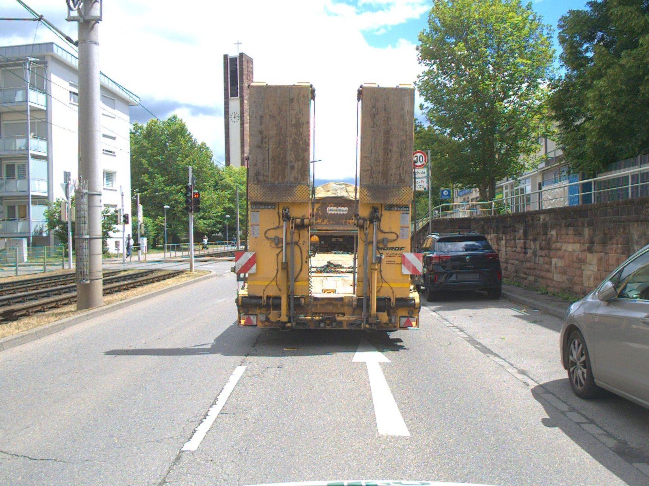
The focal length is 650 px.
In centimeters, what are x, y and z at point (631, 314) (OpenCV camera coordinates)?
(246, 54, 517)

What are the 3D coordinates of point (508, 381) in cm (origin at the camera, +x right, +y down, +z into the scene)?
(195, 140, 690)

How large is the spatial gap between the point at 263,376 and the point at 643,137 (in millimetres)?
12804

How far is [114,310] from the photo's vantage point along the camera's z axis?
513 inches

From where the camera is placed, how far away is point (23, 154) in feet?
144

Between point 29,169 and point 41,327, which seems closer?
point 41,327

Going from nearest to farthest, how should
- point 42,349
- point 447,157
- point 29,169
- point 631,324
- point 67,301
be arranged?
point 631,324 → point 42,349 → point 67,301 → point 447,157 → point 29,169

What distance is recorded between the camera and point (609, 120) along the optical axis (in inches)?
617

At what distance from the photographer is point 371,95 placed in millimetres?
8824

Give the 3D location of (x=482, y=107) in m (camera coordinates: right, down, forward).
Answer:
(6.05, -4.92, 24.79)

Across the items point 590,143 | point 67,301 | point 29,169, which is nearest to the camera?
point 67,301

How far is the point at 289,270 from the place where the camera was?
8874 millimetres

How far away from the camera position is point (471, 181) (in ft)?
84.6

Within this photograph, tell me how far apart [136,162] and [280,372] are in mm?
63084

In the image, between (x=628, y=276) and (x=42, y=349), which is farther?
(x=42, y=349)

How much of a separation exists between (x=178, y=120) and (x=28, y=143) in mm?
25012

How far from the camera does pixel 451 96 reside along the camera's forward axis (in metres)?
26.5

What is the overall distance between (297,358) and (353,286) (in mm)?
1635

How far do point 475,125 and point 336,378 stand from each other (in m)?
18.3

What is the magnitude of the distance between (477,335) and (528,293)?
5.47 meters

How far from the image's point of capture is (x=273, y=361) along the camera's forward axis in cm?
817

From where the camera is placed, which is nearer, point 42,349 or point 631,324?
point 631,324

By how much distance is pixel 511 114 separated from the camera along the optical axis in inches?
1051
